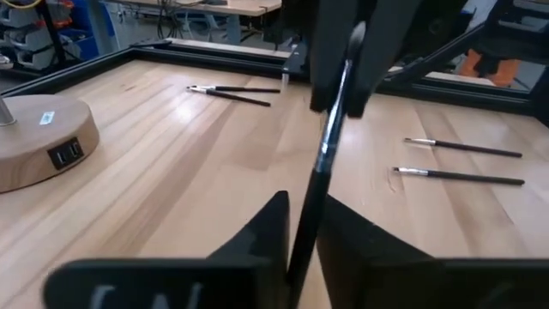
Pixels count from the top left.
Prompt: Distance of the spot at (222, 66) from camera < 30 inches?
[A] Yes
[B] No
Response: A

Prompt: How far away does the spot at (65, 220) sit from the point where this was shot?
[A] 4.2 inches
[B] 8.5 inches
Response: B

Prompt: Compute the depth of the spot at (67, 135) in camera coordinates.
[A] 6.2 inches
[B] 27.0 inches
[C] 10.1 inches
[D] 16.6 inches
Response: C

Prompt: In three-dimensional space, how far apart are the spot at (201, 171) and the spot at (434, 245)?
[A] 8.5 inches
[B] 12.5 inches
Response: A

